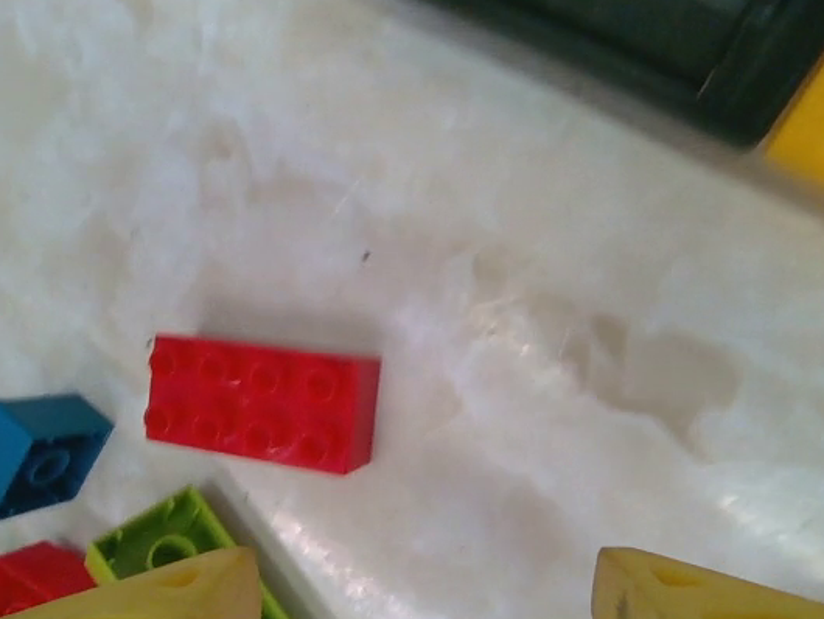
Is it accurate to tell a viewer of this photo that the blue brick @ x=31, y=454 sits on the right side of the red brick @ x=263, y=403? no
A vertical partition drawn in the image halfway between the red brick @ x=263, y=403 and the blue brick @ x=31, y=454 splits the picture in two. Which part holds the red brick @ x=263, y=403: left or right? right
